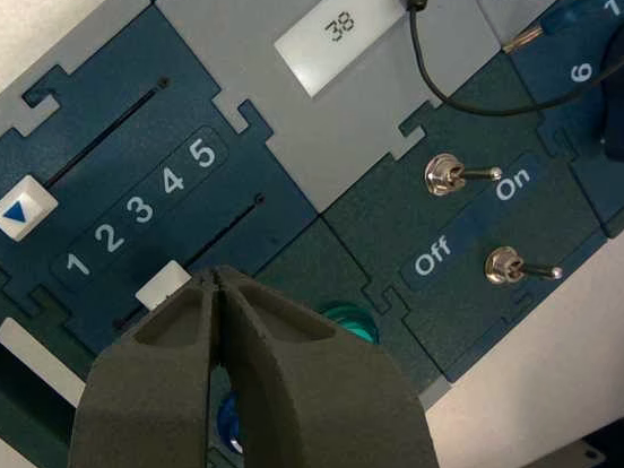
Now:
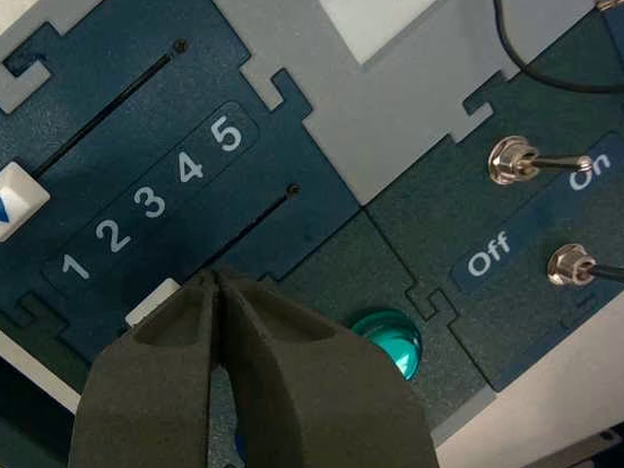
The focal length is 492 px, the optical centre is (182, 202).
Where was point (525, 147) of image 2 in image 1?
[453, 163]
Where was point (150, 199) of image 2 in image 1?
[140, 207]
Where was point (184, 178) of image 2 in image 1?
[168, 189]
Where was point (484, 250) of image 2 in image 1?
[428, 252]
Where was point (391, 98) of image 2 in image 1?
[338, 123]
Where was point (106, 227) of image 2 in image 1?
[104, 231]
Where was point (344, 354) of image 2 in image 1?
on the gripper
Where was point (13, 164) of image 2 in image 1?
[28, 177]
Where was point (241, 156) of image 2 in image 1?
[215, 171]
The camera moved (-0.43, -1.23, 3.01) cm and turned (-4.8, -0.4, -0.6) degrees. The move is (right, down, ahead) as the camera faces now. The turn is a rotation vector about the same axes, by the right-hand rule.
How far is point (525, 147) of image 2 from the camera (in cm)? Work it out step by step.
Same point in image 1: (453, 163)
Lens distortion: small
With the camera's turn undone = (453, 163) rotated by (4.8, 0.4, 0.6) degrees = (461, 124)
Shift in x = 461 - 525 = -64 px
Pixels from centre = 461 - 182 = 279 px
Depth = (focal length * move right - pixels from centre * move ahead) / shift = (492 * (-0.43) - 279 * 3.01) / (-64) = (-211.56 - 839.79) / (-64) = -1051.35 / (-64) = 16.4 cm
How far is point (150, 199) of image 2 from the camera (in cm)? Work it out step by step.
Same point in image 1: (140, 207)
Lens distortion: small
With the camera's turn undone = (140, 207) rotated by (4.8, 0.4, 0.6) degrees = (144, 165)
Shift in y = 165 - 199 = -34 px
Pixels from centre = 165 - 202 = -37 px
Depth = (focal length * move down - pixels from centre * move ahead) / shift = (492 * (-1.23) - (-37) * 3.01) / (-34) = (-605.16 - (-111.37)) / (-34) = -493.79 / (-34) = 14.5 cm
